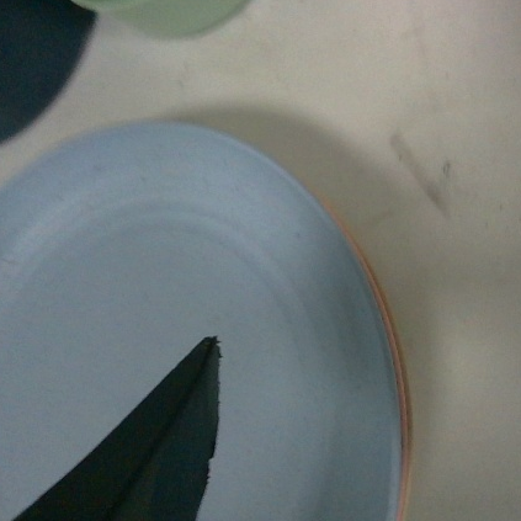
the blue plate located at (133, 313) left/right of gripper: left
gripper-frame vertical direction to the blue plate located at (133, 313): down
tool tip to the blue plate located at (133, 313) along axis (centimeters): 10
